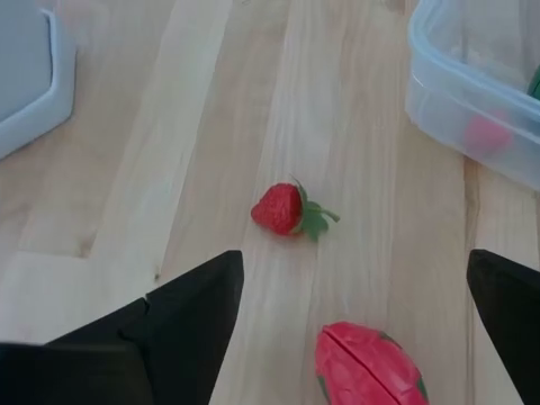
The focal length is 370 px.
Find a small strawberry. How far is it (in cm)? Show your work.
Pixel: (284, 213)
Edges: (265, 192), (317, 237)
Size in pixels = √((317 − 265)² + (237 − 192)²) = 69 px
Actual size ≈ 4.4 cm
Distance from the camera = focal length × actual size / size in pixels = 370 × 4.4 / 69 = 23.6 cm
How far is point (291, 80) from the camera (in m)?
0.28
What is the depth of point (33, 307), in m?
0.22
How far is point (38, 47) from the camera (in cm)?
22.5
